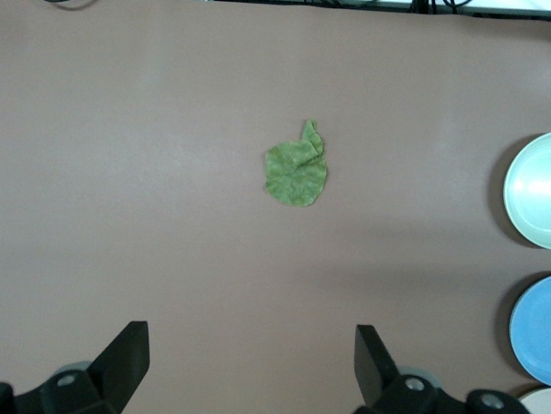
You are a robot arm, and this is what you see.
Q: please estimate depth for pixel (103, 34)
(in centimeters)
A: 60.9 centimeters.
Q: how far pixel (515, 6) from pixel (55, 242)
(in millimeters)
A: 902 millimeters.
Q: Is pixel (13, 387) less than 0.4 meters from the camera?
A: Nope.
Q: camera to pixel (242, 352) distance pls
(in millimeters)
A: 622 millimeters.
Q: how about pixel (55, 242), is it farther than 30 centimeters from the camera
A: Yep.
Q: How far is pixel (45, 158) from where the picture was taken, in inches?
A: 24.3 inches.
